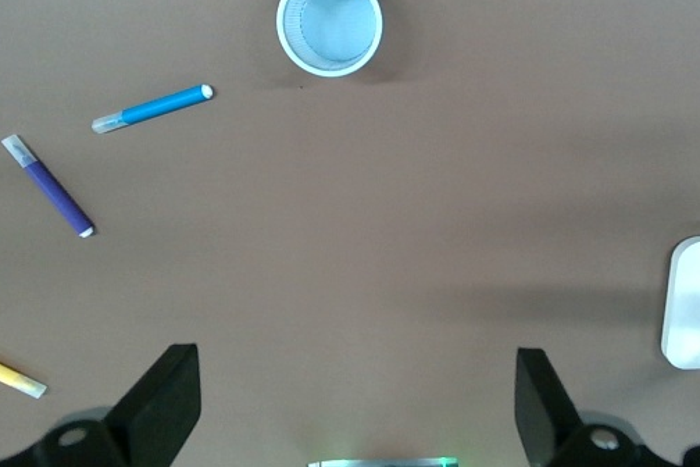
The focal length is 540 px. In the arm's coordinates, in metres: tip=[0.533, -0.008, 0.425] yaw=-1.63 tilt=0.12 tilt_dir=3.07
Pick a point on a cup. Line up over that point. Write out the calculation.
Cup: at (329, 22)
Where the gripper would land: (385, 124)
Error right in the picture ≈ -0.055 m
Error up in the picture ≈ 0.107 m
Picture right, in the arm's axes = (cos(yaw), sin(yaw)) = (cos(-1.63), sin(-1.63)) = (-0.059, -0.998)
Picture up, in the arm's axes = (-sin(yaw), cos(yaw)) = (0.998, -0.059)
Move = error right * picture right + error up * picture up = -0.055 * (-0.059, -0.998) + 0.107 * (0.998, -0.059) = (0.110, 0.049) m
Target = tip + move = (0.533, -0.008) + (0.110, 0.049) = (0.643, 0.041) m
Length of the move = sqrt(0.110^2 + 0.049^2) = 0.120 m
Lined up to begin with (within 0.02 m)? 0.120 >= 0.02, so no
